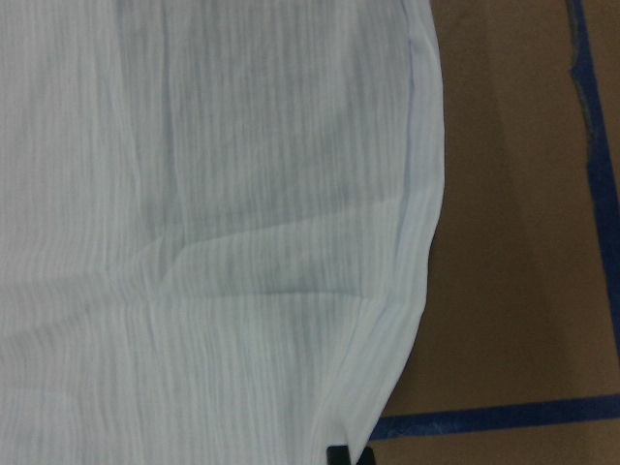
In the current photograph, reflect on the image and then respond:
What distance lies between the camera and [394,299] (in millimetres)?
196

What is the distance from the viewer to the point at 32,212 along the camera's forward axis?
22.8 cm

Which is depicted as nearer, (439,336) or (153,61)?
(439,336)

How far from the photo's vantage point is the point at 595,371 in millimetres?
186

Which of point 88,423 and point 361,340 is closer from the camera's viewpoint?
point 361,340

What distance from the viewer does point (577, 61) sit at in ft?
0.615

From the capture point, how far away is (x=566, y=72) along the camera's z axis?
18.8cm

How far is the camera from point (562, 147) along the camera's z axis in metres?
0.189

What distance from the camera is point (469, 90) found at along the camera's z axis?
19.5 centimetres

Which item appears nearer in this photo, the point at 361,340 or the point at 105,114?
the point at 361,340

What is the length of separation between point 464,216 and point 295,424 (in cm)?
12.1

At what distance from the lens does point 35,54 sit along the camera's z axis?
230 millimetres

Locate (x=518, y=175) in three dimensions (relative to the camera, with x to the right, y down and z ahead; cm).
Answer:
(8.9, -2.4, 19.1)

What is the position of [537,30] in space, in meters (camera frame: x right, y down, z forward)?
(0.096, -0.086, 0.190)

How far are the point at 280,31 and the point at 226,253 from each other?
106 millimetres

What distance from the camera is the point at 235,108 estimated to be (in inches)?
8.28

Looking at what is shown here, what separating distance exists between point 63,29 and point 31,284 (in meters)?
0.130

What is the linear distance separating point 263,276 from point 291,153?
0.058 m

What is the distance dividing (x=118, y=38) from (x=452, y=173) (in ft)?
0.569

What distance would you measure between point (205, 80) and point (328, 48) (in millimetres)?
60

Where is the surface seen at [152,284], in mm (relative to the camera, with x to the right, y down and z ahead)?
(-77, 26, 217)
